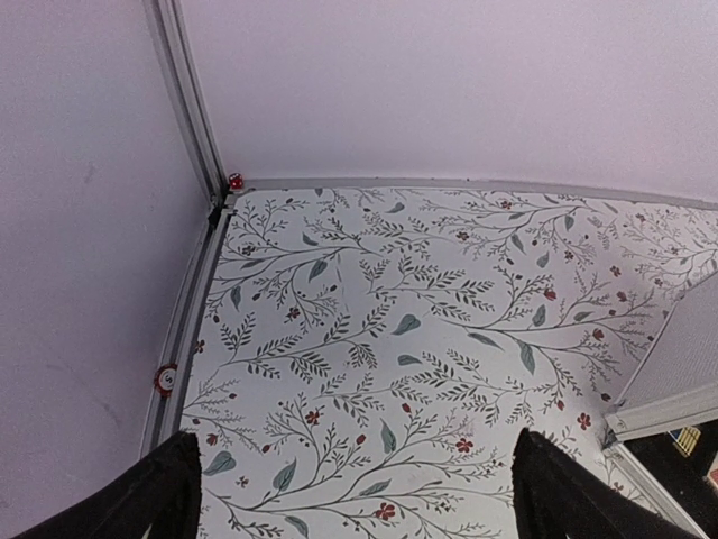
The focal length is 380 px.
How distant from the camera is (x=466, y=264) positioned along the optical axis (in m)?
0.427

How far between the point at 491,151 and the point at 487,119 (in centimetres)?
5.4

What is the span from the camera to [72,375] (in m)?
0.252

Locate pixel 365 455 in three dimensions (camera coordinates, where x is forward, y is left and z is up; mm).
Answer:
(303, -8, -165)

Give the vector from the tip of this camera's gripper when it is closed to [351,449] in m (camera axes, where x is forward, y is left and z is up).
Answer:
(0.212, 0.004, -0.109)

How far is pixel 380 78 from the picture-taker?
423 mm

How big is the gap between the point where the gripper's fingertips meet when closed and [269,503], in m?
0.247

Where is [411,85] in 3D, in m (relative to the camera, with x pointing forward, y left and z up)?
(0.431, -0.068, 0.218)

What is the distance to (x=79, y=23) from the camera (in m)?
0.220

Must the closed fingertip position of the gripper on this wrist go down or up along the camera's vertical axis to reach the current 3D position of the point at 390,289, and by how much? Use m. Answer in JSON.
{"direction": "up", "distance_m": 0.025}

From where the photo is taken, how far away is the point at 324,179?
52.7 cm

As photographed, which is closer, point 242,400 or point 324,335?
point 242,400

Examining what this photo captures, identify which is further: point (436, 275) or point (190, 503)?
point (436, 275)

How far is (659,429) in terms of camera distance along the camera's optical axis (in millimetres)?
212

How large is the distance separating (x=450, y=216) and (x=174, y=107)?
376 mm

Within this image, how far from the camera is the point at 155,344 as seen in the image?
1.299ft

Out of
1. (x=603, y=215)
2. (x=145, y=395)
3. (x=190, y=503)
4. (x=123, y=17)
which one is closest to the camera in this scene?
(x=190, y=503)

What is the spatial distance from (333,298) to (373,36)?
0.298m

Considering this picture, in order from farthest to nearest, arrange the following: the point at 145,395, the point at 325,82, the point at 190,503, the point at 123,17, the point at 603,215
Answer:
the point at 603,215 → the point at 325,82 → the point at 145,395 → the point at 123,17 → the point at 190,503

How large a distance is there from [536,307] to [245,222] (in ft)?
1.200

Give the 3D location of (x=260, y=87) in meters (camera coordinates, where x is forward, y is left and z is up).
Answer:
(0.433, 0.118, 0.221)

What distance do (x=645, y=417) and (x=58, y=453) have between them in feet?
1.537

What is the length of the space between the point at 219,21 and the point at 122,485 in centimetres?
45.5

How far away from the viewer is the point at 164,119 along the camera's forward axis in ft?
1.295

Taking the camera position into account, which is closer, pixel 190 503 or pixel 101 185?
pixel 190 503

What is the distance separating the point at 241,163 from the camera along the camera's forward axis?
0.526m

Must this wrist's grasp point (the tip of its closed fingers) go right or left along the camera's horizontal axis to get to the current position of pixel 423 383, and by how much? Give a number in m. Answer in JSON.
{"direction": "right", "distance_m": 0.063}
